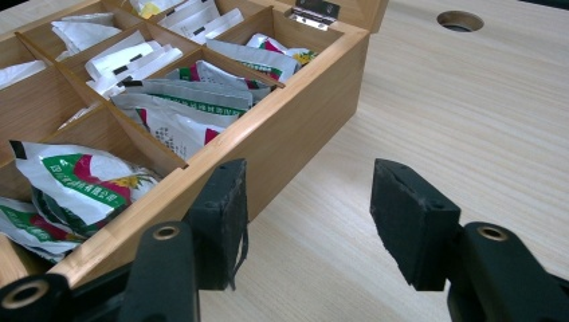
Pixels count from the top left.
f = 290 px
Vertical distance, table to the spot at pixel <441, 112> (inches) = 0.0
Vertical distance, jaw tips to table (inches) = 3.4
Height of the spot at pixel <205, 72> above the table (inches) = 2.8
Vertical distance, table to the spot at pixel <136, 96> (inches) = 3.1
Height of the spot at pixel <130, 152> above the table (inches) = 1.6
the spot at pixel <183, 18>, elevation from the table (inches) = 2.6
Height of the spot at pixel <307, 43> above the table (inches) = 2.3
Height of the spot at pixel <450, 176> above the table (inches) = 0.0
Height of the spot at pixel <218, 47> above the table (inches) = 3.0
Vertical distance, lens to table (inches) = 7.0
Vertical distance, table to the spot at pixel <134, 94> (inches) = 3.1
